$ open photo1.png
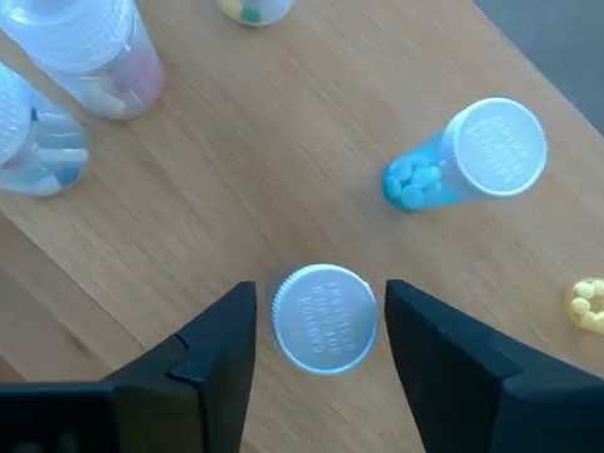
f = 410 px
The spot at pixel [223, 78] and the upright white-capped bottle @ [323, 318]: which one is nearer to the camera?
the upright white-capped bottle @ [323, 318]
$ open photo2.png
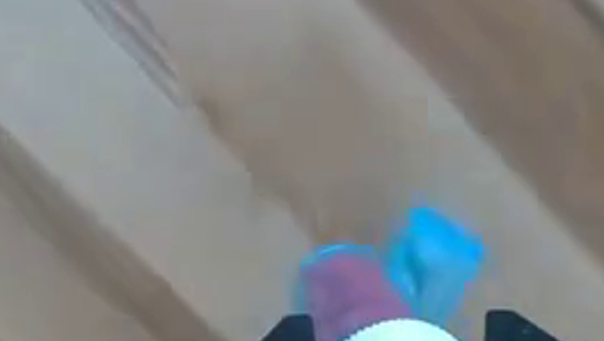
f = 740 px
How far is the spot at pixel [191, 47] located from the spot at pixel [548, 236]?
10.8 cm
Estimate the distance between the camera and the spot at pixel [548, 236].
20.0 cm
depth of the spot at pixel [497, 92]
19.4 cm
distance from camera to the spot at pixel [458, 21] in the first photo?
17.6 cm
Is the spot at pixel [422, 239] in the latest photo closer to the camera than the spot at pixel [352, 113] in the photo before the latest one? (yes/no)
no
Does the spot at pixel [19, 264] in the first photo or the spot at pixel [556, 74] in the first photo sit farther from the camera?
the spot at pixel [556, 74] in the first photo
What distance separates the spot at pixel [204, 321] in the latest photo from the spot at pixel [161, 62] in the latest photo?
7.0 cm
